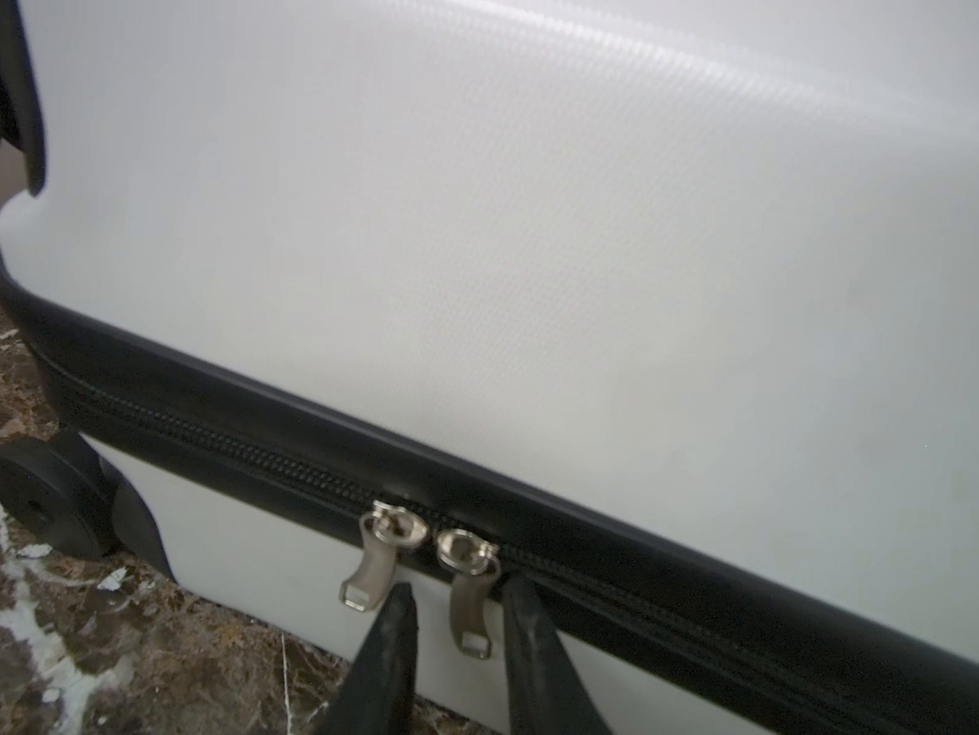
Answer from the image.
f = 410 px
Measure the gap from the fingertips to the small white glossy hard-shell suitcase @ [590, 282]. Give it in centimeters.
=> My estimate: 7.2 cm.
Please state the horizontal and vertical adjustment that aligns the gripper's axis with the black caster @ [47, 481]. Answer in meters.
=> Go 0.164 m to the left and 0.023 m down.
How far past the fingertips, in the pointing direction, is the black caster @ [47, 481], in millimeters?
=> 62 mm.
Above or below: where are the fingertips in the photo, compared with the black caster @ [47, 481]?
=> In the photo, the fingertips are below the black caster @ [47, 481].
